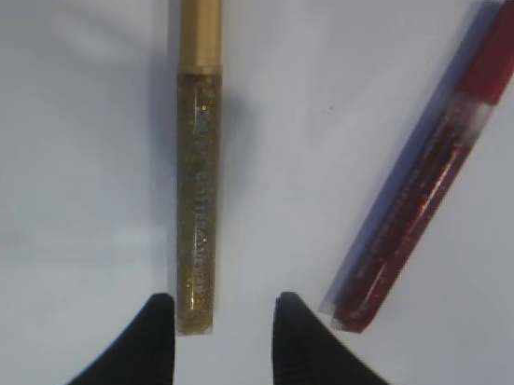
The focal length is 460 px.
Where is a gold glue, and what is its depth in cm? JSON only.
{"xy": [198, 210], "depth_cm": 15.4}
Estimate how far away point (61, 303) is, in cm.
17.5
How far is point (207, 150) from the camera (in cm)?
14.7
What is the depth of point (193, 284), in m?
0.165
